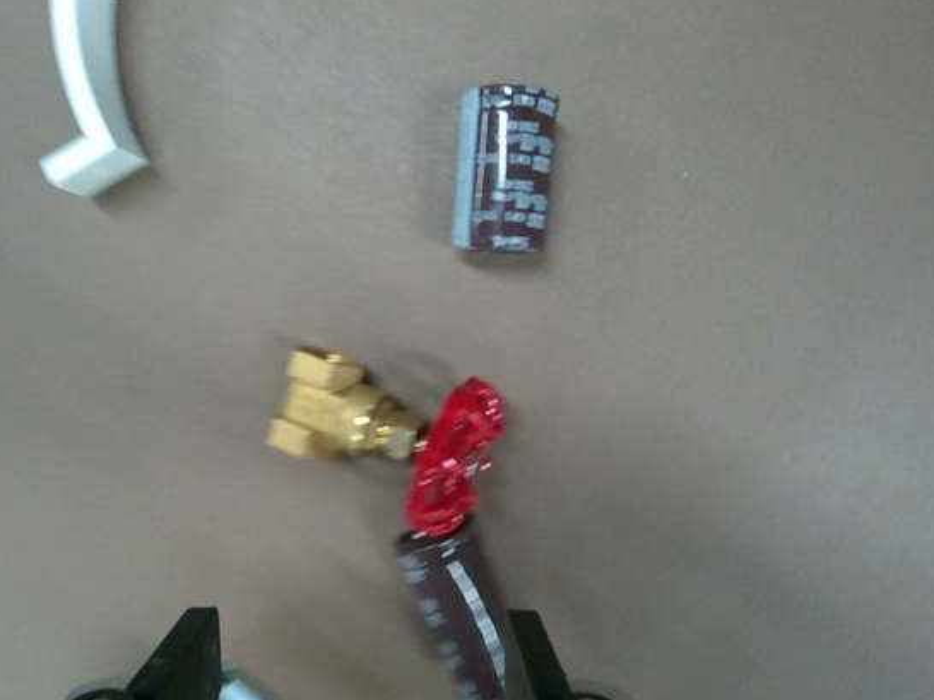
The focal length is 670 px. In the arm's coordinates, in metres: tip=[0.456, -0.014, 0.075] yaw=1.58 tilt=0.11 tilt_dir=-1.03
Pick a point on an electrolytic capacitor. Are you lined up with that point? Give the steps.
Electrolytic capacitor: pixel (449, 572)
Spot straight below the gripper: (395, 544)
Error right in the picture ≈ 0.020 m
Error up in the picture ≈ 0.000 m
Picture right, in the arm's axes = (cos(yaw), sin(yaw)) = (cos(1.58), sin(1.58)) = (-0.009, 1.000)
Picture up, in the arm's axes = (-sin(yaw), cos(yaw)) = (-1.000, -0.009)
Move = error right × picture right + error up × picture up = 0.020 × (-0.009, 1.000) + 0.000 × (-1.000, -0.009) = (0.000, 0.020) m
Goal = tip + move = (0.456, -0.014) + (0.000, 0.020) = (0.456, 0.006) m
Length of the move = √(0.000² + 0.020²) = 0.02000 m
Lined up (within 0.02 m)? 0.02000 ≥ 0.02, so no
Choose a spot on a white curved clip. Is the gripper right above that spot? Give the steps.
White curved clip: pixel (106, 154)
Spot straight below the gripper: (395, 544)
Error right in the picture ≈ -0.087 m
Error up in the picture ≈ 0.138 m
Picture right, in the arm's axes = (cos(yaw), sin(yaw)) = (cos(1.58), sin(1.58)) = (-0.009, 1.000)
Picture up, in the arm's axes = (-sin(yaw), cos(yaw)) = (-1.000, -0.009)
Move = error right × picture right + error up × picture up = -0.087 × (-0.009, 1.000) + 0.138 × (-1.000, -0.009) = (-0.137, -0.088) m
Goal = tip + move = (0.456, -0.014) + (-0.137, -0.088) = (0.319, -0.102) m
Length of the move = √((-0.137)² + (-0.088)²) = 0.163 m
Lined up (within 0.02 m)? 0.163 ≥ 0.02, so no
